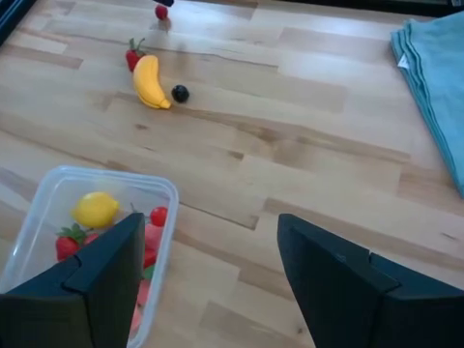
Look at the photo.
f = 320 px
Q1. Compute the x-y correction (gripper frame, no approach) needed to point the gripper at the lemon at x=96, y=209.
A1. It's 120 millimeters left and 112 millimeters down in the gripper's frame.

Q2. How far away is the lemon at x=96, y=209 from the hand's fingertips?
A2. 283 millimeters in a straight line.

